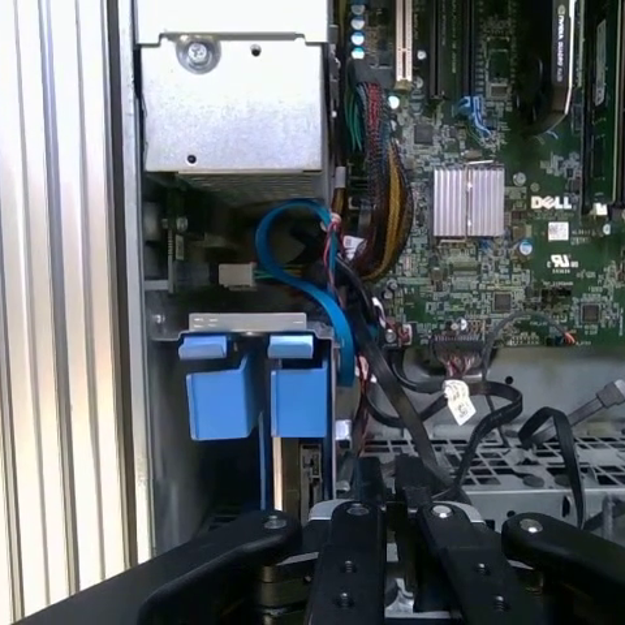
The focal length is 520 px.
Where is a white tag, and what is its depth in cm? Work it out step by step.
Location: (456, 391)
Edge pixels: (453, 381), (466, 422)
Apparent size = √((466 − 453)² + (422 − 381)²) = 43 px
Real size ≈ 2.1 cm
Depth = focal length × real size ÷ apparent size = 520 × 2.1 ÷ 43 = 25.4 cm
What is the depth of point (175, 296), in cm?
20.8
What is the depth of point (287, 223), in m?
0.277
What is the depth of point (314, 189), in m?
0.215
